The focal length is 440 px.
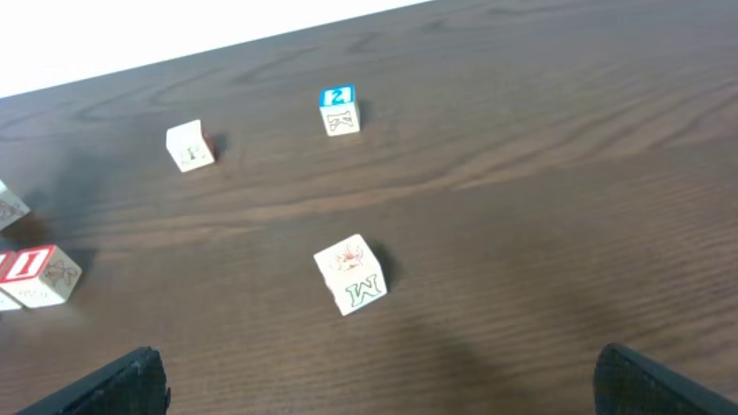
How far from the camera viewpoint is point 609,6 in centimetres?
47.2

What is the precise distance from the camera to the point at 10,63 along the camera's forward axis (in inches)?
22.78

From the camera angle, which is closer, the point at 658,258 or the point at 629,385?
the point at 629,385

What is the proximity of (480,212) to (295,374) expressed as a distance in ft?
0.518

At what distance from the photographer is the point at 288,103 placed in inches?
17.53

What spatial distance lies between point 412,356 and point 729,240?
0.643 feet

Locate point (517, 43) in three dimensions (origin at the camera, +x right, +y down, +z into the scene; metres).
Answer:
(0.151, -0.167, 0.450)

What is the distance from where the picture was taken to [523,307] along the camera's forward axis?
0.804 ft

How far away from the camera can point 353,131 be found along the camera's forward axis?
388 millimetres

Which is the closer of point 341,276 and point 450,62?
point 341,276

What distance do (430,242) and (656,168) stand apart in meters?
0.165

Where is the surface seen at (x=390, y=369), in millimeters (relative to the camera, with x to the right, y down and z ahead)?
(12, 86, 233)

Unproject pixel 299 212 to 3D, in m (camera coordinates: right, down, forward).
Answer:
(-0.052, 0.004, 0.331)

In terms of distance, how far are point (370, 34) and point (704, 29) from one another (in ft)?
1.093

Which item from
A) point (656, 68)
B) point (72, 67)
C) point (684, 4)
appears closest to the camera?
point (656, 68)

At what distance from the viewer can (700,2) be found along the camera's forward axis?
445mm

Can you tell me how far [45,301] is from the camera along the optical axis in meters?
0.306

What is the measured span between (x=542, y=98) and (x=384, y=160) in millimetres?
148

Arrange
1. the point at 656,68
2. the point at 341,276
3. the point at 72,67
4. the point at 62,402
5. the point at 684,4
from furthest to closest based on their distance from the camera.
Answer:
the point at 72,67, the point at 684,4, the point at 656,68, the point at 341,276, the point at 62,402

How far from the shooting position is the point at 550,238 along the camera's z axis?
10.84 inches

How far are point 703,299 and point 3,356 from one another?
42.0 centimetres

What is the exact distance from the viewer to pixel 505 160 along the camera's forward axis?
1.089ft

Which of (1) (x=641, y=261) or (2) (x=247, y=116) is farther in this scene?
(2) (x=247, y=116)
